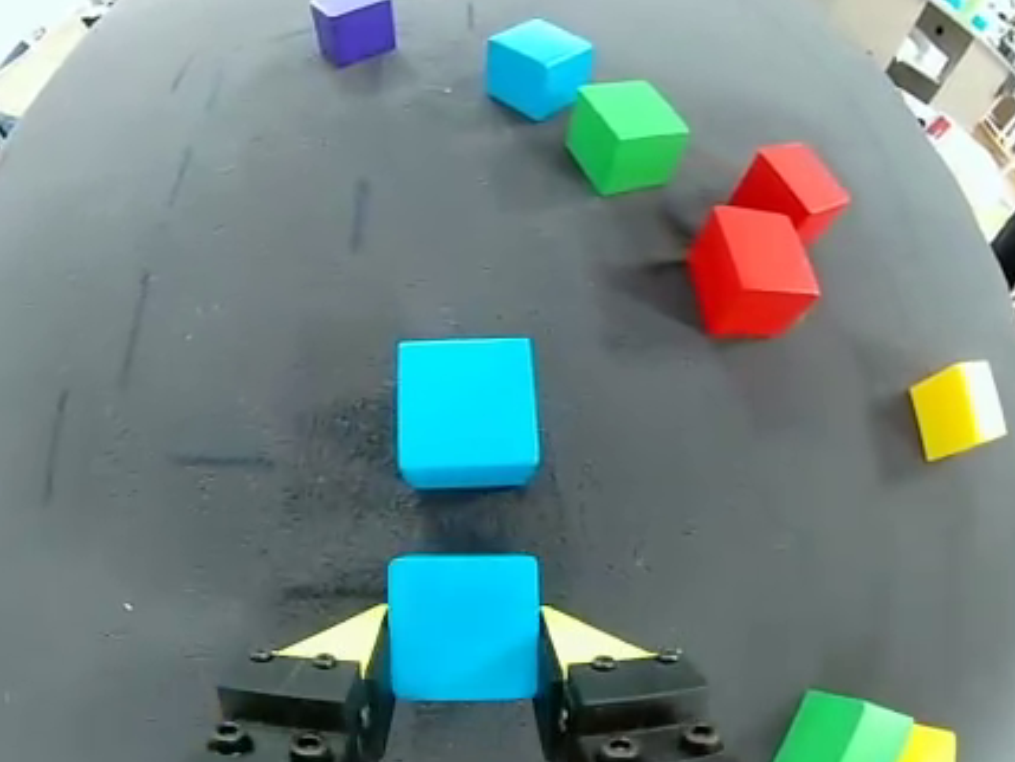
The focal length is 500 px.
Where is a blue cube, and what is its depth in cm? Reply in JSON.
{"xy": [469, 424], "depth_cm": 10.7}
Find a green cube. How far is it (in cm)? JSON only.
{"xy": [625, 136], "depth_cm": 13.2}
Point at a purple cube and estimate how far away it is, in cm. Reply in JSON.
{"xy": [353, 17], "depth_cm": 16.3}
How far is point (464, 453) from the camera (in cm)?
10.6
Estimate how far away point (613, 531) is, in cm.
12.9
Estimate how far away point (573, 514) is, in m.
0.131
